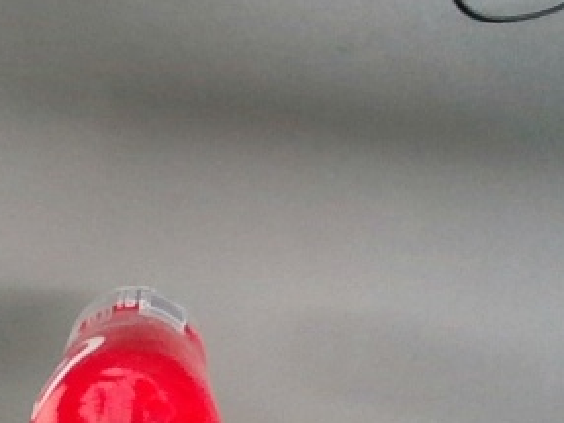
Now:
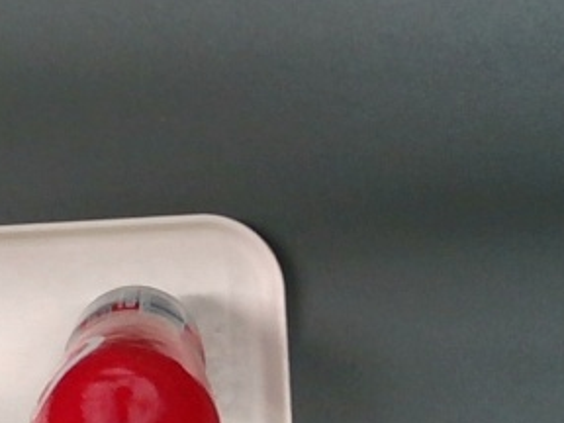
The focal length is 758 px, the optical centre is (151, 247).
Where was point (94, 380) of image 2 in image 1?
moved
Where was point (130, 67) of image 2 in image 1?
out of view
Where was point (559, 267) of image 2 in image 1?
[41, 149]
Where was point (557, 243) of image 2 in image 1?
[42, 132]
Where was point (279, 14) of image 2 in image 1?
out of view
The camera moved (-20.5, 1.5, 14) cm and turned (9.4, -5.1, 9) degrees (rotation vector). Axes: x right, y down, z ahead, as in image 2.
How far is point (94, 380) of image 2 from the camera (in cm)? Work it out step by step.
In image 1: it moved, so can't triangulate
Estimated depth: about 16.8 cm
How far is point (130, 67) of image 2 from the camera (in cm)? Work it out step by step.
In image 1: out of view, so can't triangulate
Estimated depth: about 34.2 cm
